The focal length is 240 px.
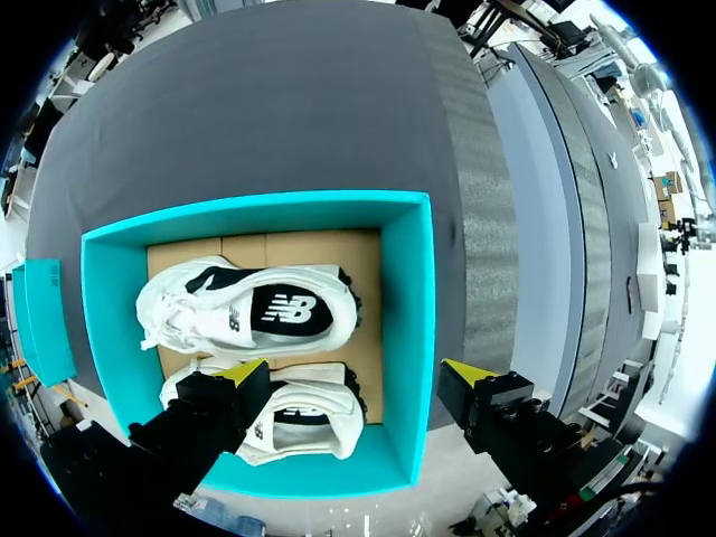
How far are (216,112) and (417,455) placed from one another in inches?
20.99

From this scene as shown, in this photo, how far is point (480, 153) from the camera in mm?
326

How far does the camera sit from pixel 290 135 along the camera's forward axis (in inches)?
11.20

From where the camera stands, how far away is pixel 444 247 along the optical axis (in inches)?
12.52

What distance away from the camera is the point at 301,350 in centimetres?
20.7

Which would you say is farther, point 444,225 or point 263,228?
point 444,225

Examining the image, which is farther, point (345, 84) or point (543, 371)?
point (543, 371)

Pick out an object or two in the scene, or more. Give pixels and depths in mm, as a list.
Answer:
- shoebox (410, 302): 204 mm

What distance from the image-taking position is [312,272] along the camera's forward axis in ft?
0.695

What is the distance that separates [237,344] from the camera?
0.191m

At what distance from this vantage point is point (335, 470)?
8.16 inches

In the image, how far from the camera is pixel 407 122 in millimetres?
306

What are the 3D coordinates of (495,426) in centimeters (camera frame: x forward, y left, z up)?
(5.2, -4.3, -4.7)

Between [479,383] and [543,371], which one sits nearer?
[479,383]

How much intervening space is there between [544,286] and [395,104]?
2.107 ft

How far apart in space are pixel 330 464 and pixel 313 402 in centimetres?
10.2

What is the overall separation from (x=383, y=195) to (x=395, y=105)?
25.7cm

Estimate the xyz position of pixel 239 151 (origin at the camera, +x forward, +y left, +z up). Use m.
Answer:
(0.275, 0.166, 0.175)
